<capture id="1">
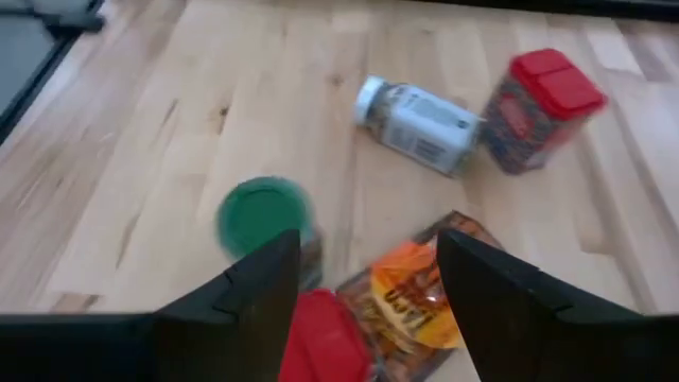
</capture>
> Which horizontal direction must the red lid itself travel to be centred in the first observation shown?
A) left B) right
A)
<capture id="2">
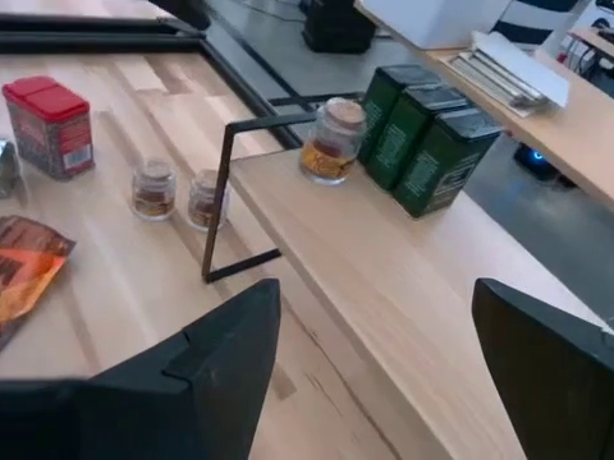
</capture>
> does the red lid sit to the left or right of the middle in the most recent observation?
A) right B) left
B)
